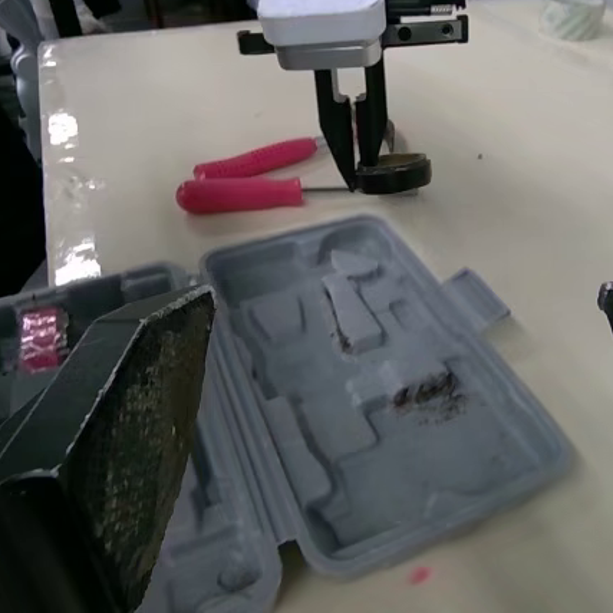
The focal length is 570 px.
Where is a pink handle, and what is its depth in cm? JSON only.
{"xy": [273, 157], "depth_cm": 42.9}
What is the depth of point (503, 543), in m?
0.21
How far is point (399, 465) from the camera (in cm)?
24.4
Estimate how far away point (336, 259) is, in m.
0.33
